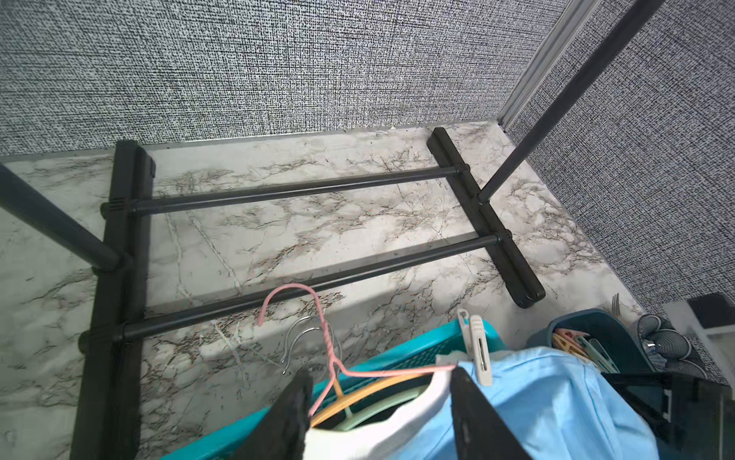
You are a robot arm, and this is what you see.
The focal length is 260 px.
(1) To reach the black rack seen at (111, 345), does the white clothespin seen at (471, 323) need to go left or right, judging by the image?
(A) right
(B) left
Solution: (B)
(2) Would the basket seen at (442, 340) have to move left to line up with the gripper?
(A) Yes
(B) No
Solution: (A)
